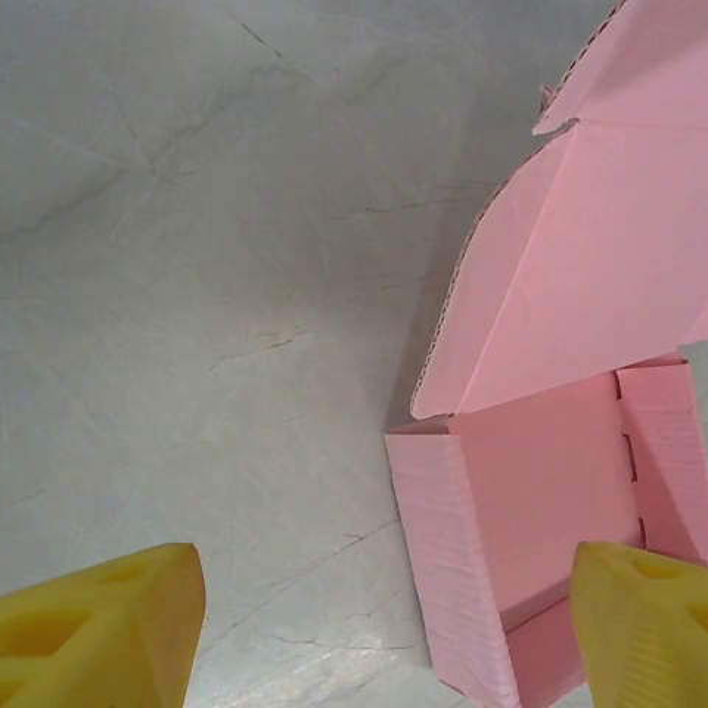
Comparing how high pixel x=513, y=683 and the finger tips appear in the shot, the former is lower.
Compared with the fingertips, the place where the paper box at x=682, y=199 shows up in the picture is higher.
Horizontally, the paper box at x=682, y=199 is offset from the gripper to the right.
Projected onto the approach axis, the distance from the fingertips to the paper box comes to 125 mm.
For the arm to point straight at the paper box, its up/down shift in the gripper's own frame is 35 mm up.
